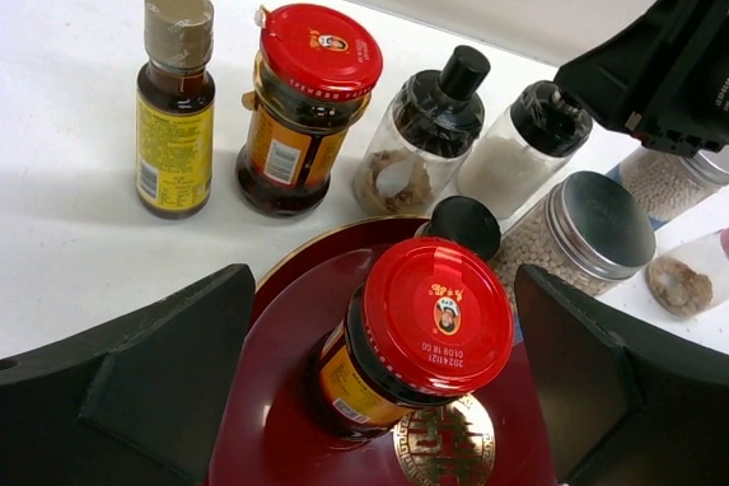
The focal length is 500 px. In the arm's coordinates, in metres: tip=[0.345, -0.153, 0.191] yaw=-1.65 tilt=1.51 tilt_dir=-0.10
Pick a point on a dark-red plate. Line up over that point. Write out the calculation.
Dark-red plate: pixel (281, 444)
Going straight down, the gripper lands at: (269, 415)
Error right in the image ≈ 0.010 m
Error up in the image ≈ -0.014 m
Image right, in the arm's axes = (cos(yaw), sin(yaw)) = (cos(-1.65), sin(-1.65)) = (-0.079, -0.997)
Image up, in the arm's axes = (-sin(yaw), cos(yaw)) = (0.997, -0.079)
Move = error right × image right + error up × image up = 0.010 × (-0.079, -0.997) + (-0.014) × (0.997, -0.079) = (-0.015, -0.009) m
New position = tip + move = (0.345, -0.153) + (-0.015, -0.009) = (0.330, -0.162) m
Distance to move = √((-0.015)² + (-0.009)²) = 0.017 m
Lined up before moving (within 0.02 m)? 0.017 < 0.02, so yes
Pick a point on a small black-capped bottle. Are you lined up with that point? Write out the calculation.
Small black-capped bottle: pixel (465, 228)
Going straight down, the gripper lands at: (269, 415)
Error right in the image ≈ 0.071 m
Error up in the image ≈ 0.078 m
Image right, in the arm's axes = (cos(yaw), sin(yaw)) = (cos(-1.65), sin(-1.65)) = (-0.079, -0.997)
Image up, in the arm's axes = (-sin(yaw), cos(yaw)) = (0.997, -0.079)
Move = error right × image right + error up × image up = 0.071 × (-0.079, -0.997) + 0.078 × (0.997, -0.079) = (0.072, -0.077) m
New position = tip + move = (0.345, -0.153) + (0.072, -0.077) = (0.417, -0.230) m
Distance to move = √(0.072² + (-0.077)²) = 0.105 m
Lined up (within 0.02 m)? 0.105 ≥ 0.02, so no
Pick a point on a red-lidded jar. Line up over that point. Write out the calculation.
Red-lidded jar: pixel (426, 321)
Going straight down, the gripper lands at: (269, 415)
Error right in the image ≈ 0.034 m
Error up in the image ≈ 0.008 m
Image right, in the arm's axes = (cos(yaw), sin(yaw)) = (cos(-1.65), sin(-1.65)) = (-0.079, -0.997)
Image up, in the arm's axes = (-sin(yaw), cos(yaw)) = (0.997, -0.079)
Move = error right × image right + error up × image up = 0.034 × (-0.079, -0.997) + 0.008 × (0.997, -0.079) = (0.005, -0.035) m
New position = tip + move = (0.345, -0.153) + (0.005, -0.035) = (0.350, -0.188) m
Distance to move = √(0.005² + (-0.035)²) = 0.035 m
Lined up before moving (within 0.02 m)? 0.035 ≥ 0.02, so no
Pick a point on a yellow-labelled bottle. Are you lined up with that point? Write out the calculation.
Yellow-labelled bottle: pixel (173, 99)
Going straight down, the gripper lands at: (269, 415)
Error right in the image ≈ -0.084 m
Error up in the image ≈ 0.114 m
Image right, in the arm's axes = (cos(yaw), sin(yaw)) = (cos(-1.65), sin(-1.65)) = (-0.079, -0.997)
Image up, in the arm's axes = (-sin(yaw), cos(yaw)) = (0.997, -0.079)
Move = error right × image right + error up × image up = -0.084 × (-0.079, -0.997) + 0.114 × (0.997, -0.079) = (0.120, 0.075) m
New position = tip + move = (0.345, -0.153) + (0.120, 0.075) = (0.465, -0.078) m
Distance to move = √(0.120² + 0.075²) = 0.142 m
Lined up (within 0.02 m)? 0.142 ≥ 0.02, so no
